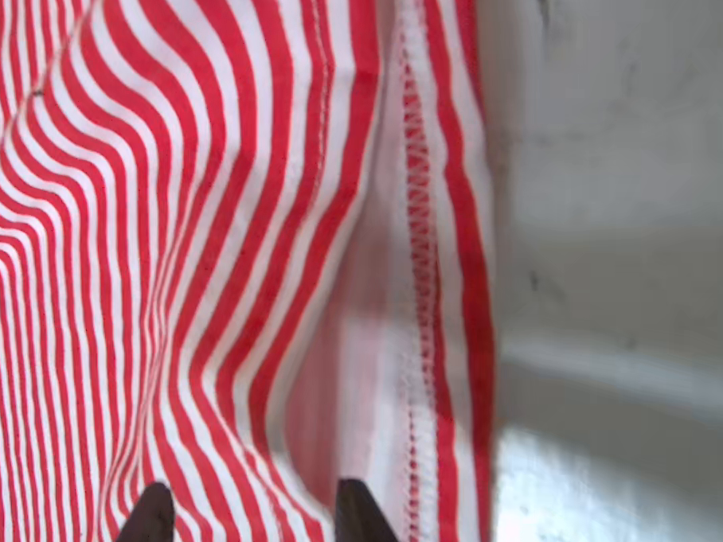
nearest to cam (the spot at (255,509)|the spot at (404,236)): spot at (404,236)
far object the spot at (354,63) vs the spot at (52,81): spot at (52,81)
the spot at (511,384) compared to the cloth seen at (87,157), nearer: spot at (511,384)
